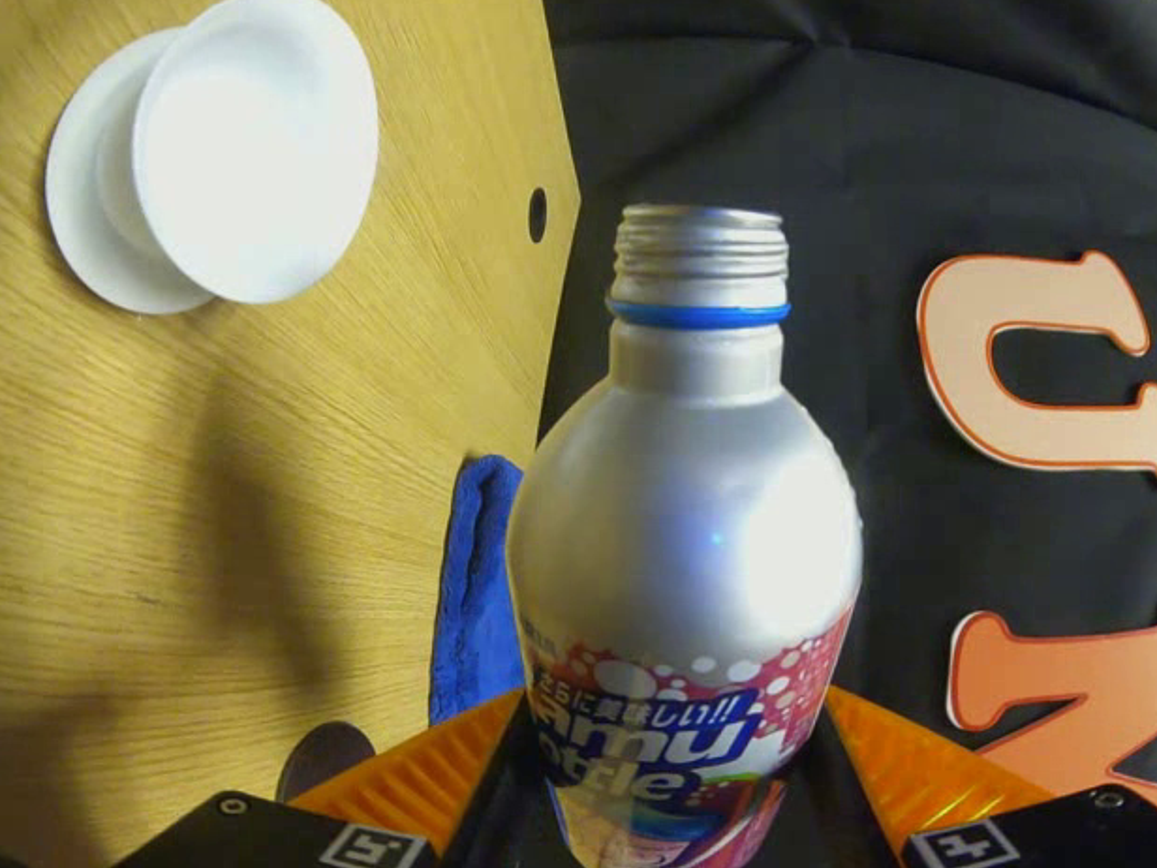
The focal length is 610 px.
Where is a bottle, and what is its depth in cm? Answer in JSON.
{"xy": [688, 515], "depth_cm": 8.4}
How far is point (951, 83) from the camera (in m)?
0.652
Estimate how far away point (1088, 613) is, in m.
0.417
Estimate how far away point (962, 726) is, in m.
0.398
